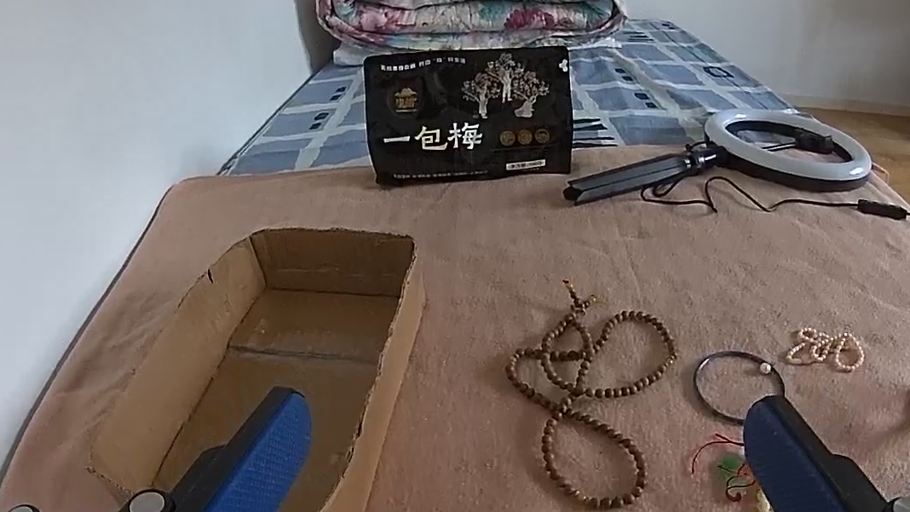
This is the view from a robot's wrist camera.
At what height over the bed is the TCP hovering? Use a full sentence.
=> The tool tip's height over the bed is 0.18 m.
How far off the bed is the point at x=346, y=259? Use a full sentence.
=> Relative to the bed, the height of the point at x=346, y=259 is 0.04 m.
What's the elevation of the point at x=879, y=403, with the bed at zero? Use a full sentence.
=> The point at x=879, y=403 is 0.00 m above the bed.
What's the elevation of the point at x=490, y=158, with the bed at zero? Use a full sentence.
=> The point at x=490, y=158 is 0.03 m above the bed.
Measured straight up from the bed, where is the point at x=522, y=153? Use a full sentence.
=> Measured up from the bed, the point at x=522, y=153 is at 0.04 m.
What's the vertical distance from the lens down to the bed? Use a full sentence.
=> The camera is 0.28 m above the bed.
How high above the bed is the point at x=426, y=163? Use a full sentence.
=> Relative to the bed, the height of the point at x=426, y=163 is 0.04 m.
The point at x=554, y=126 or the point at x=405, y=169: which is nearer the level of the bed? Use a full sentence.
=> Of the point at x=554, y=126 and the point at x=405, y=169, the point at x=405, y=169 is lower.
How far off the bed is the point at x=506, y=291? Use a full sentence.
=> Relative to the bed, the height of the point at x=506, y=291 is 0.00 m.
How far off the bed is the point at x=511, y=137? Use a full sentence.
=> The point at x=511, y=137 is 0.06 m above the bed.
